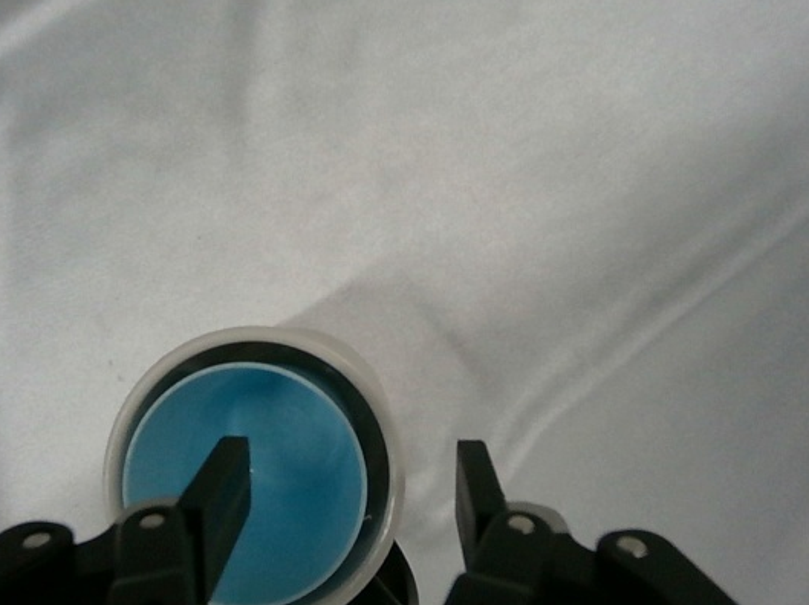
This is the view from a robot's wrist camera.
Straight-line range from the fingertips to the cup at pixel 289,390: 41 mm.
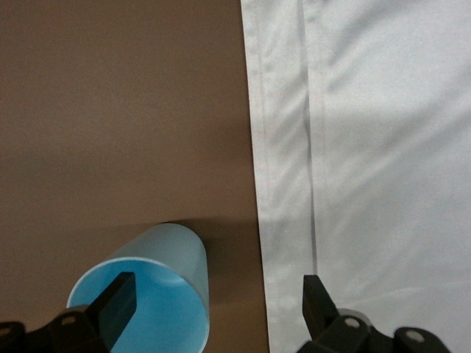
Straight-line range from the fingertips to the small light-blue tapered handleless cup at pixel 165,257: 36 mm.
